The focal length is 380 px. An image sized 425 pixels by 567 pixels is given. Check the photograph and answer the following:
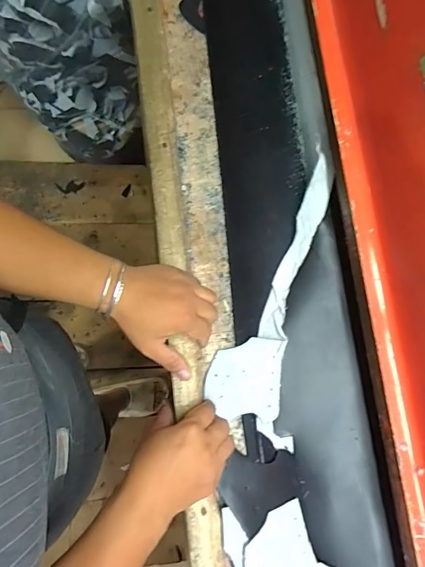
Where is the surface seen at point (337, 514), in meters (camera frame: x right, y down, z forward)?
(0.153, 0.283, 0.472)

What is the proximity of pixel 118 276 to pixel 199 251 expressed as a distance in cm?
14.1

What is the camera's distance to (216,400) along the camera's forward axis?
47.4 centimetres

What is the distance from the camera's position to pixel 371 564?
461 millimetres

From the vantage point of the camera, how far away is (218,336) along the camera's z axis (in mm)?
493

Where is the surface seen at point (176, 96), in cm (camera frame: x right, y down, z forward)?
(-5.0, -26.1, 53.6)

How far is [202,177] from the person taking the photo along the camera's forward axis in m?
0.528

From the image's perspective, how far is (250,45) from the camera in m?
0.583

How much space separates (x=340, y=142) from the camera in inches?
19.37

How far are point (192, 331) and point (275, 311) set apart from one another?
141mm

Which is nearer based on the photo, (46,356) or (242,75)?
(46,356)

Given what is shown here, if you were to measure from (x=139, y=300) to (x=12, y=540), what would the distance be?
0.723ft

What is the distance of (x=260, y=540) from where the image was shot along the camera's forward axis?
1.463 feet

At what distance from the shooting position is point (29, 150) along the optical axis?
1.587 m

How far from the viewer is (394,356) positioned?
1.464ft

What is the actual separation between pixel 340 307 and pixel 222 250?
17.4 cm

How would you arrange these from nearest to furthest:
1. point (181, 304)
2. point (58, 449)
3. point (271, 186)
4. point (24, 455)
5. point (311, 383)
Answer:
point (24, 455) < point (181, 304) < point (58, 449) < point (311, 383) < point (271, 186)

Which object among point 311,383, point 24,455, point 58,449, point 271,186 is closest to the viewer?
point 24,455

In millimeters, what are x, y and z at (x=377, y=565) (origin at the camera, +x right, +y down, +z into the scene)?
(197, 337, 460)

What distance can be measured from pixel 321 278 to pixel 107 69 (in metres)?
0.897

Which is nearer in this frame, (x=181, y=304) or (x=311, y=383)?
(x=181, y=304)

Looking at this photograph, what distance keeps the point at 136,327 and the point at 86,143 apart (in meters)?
1.067

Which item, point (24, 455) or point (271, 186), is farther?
point (271, 186)
